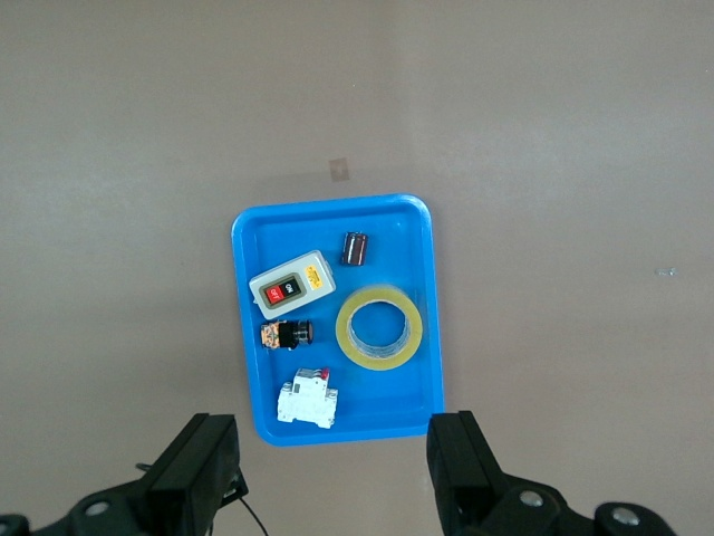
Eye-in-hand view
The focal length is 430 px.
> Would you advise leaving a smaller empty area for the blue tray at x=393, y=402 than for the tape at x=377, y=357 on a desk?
no
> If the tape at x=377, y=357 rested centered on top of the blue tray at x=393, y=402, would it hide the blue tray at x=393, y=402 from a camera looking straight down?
no
